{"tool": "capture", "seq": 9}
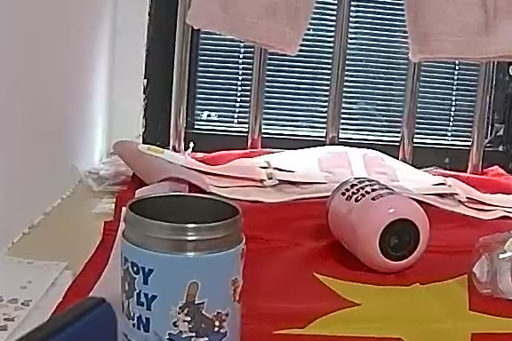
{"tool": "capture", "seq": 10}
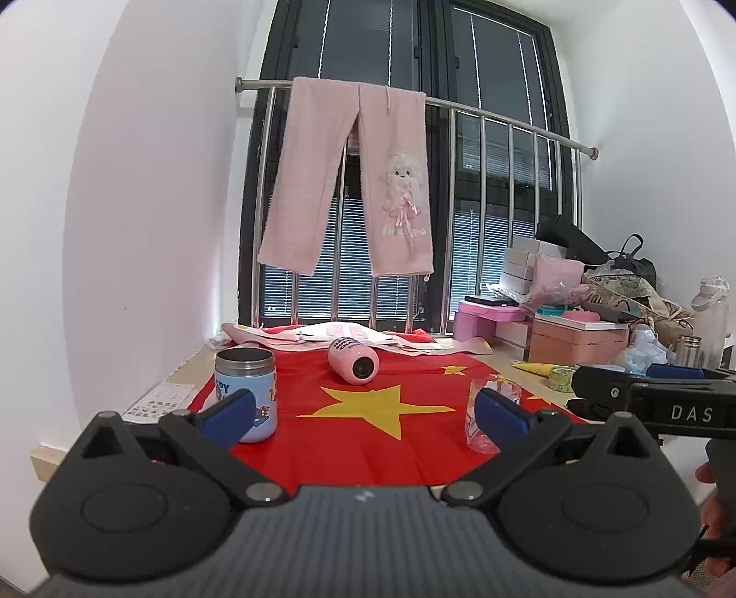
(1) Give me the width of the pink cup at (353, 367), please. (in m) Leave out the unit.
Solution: 0.080
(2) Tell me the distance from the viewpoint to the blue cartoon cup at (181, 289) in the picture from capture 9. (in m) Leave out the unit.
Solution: 0.403
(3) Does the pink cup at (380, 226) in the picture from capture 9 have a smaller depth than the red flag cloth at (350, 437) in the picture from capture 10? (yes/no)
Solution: no
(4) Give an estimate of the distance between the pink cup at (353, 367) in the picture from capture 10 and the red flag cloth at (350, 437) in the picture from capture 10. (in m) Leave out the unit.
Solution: 0.224
